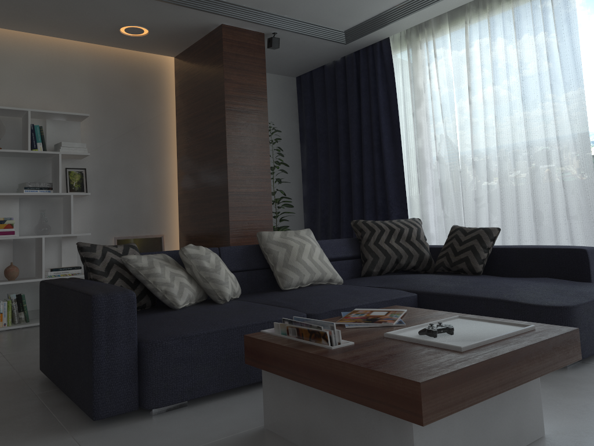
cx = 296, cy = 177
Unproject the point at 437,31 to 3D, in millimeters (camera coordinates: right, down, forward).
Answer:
(1313, -1362, 4801)

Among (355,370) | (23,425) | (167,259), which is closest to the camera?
(355,370)

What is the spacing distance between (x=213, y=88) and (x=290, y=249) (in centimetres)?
201

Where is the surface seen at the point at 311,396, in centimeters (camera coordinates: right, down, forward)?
(5, 70, 164)

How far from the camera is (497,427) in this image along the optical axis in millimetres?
1526

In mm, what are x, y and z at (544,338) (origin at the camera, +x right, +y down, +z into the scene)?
(759, 494, 1572)

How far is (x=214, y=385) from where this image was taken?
216cm

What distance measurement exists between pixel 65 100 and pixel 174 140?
113 centimetres

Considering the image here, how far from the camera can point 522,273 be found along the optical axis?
3402mm

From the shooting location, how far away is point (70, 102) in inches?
191

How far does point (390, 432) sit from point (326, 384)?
21 cm

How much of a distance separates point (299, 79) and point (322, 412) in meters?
5.15

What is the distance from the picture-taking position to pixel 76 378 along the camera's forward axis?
2.11m

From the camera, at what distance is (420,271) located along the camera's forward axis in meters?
3.88

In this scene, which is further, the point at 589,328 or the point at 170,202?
the point at 170,202

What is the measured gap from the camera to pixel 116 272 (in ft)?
8.66

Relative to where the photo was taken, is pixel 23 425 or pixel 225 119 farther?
pixel 225 119

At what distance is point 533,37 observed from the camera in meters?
4.09

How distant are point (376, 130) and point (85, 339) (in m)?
3.84

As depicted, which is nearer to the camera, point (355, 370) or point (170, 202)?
point (355, 370)

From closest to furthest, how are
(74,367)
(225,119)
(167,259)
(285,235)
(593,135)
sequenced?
(74,367) < (167,259) < (285,235) < (593,135) < (225,119)

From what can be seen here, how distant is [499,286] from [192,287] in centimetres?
172

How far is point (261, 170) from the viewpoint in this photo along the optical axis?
468 centimetres
